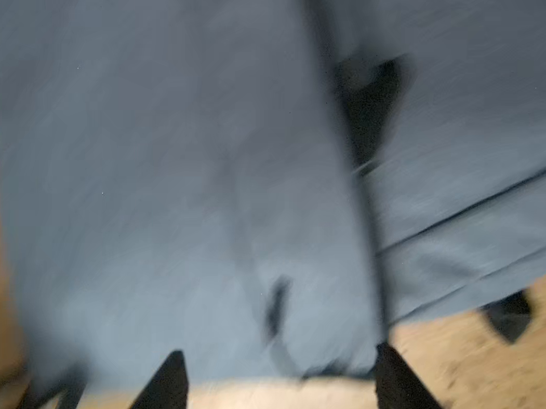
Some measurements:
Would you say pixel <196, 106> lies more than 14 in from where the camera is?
no
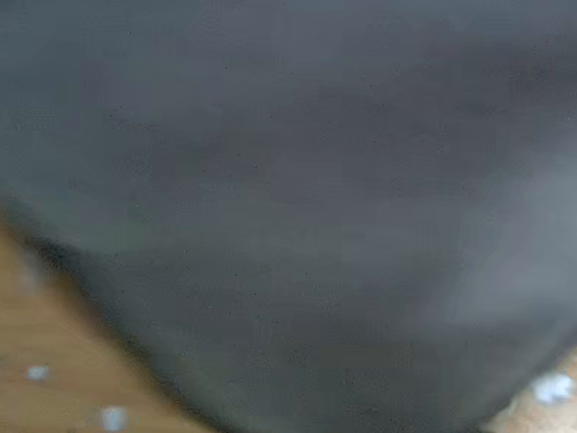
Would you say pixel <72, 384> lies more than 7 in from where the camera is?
no
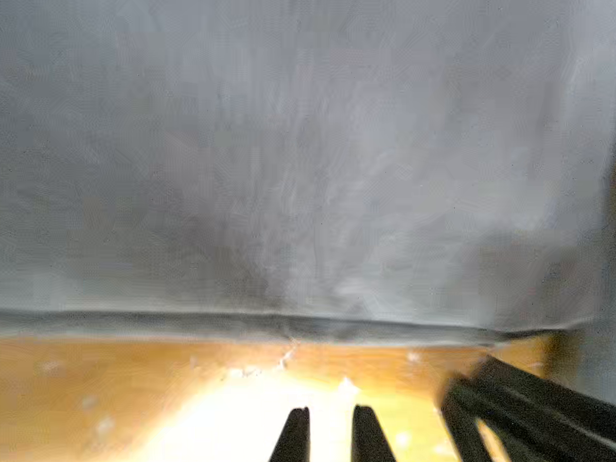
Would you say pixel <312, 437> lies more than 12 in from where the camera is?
no
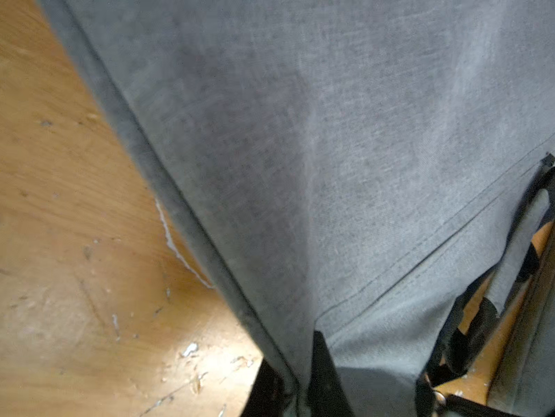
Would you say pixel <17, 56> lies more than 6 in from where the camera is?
no
